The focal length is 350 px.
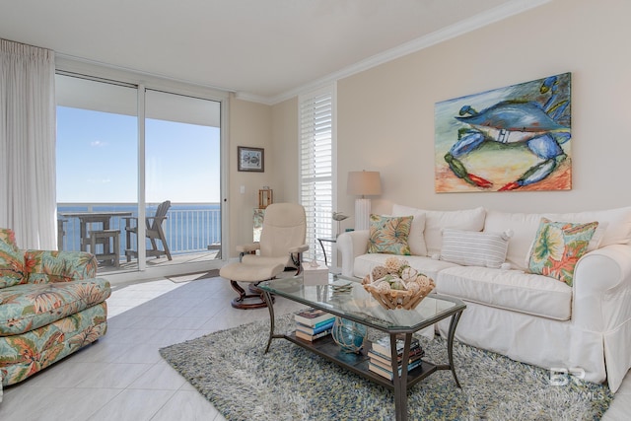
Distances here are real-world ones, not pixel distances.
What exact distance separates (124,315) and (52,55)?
2.96 meters

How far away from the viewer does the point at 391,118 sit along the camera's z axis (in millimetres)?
4000

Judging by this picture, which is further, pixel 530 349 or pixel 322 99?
pixel 322 99

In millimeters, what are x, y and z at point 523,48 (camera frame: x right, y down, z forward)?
(1741, -1357, 2947)

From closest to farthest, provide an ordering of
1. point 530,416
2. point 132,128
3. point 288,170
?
point 530,416 < point 132,128 < point 288,170

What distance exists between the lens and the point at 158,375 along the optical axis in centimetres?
210

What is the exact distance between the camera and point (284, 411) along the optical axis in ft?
5.60

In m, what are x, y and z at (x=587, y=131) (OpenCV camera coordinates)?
(2.04, -0.59, 2.64)

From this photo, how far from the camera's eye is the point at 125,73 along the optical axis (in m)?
4.50

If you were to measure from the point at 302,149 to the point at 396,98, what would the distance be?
1.75 m

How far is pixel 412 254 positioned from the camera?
3.30m

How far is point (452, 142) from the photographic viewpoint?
3.41 meters

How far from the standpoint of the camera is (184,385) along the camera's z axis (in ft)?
6.48

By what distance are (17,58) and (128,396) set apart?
3.80 m

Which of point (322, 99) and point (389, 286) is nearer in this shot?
point (389, 286)

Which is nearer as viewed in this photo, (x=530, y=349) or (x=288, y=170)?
(x=530, y=349)

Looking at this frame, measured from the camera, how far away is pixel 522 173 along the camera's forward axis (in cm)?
294

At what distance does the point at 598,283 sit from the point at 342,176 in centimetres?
308

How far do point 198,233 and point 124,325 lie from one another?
266 cm

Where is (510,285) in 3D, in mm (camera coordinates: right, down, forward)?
(1224, 471, 2207)

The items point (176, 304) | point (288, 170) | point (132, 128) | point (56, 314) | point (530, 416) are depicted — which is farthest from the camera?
point (288, 170)

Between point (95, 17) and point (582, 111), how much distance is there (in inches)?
164

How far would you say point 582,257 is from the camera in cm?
198
